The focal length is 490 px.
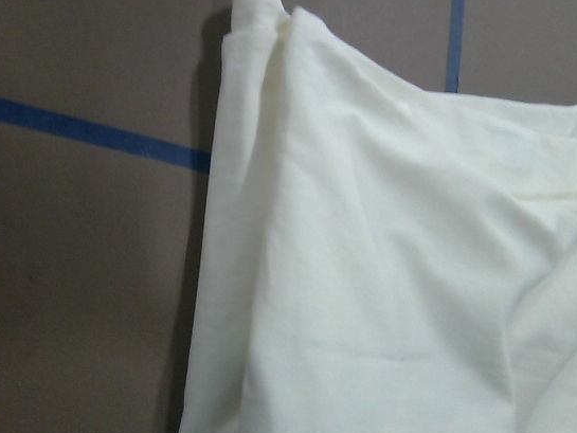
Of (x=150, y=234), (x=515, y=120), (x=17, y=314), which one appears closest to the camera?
(x=17, y=314)

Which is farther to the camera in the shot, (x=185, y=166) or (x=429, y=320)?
(x=429, y=320)

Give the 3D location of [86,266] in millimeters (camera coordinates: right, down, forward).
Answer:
(-80, 20, 193)

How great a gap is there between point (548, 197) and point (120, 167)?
9.46 inches

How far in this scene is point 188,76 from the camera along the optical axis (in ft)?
0.711

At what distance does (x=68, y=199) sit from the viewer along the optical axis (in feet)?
0.632

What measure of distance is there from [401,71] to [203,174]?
0.123 m

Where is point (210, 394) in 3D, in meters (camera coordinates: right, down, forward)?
(-0.032, 0.074, 0.203)

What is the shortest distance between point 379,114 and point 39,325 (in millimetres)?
179

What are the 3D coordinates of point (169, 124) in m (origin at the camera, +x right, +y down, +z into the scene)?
(-0.051, -0.040, 0.211)

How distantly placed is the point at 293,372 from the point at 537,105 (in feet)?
0.725

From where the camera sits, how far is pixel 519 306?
0.274 meters

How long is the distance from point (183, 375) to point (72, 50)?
14.2 centimetres

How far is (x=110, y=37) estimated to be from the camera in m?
0.207

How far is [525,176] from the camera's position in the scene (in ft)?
0.946

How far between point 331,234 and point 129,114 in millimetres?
102

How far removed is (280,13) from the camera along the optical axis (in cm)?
23.1

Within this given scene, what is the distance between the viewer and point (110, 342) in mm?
193

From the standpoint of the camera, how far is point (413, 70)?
0.267 metres

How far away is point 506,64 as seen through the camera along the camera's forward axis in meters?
0.298

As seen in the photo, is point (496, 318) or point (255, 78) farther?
point (496, 318)

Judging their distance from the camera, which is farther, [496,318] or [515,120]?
[515,120]

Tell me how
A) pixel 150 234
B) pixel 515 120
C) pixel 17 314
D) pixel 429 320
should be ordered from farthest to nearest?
pixel 515 120
pixel 429 320
pixel 150 234
pixel 17 314
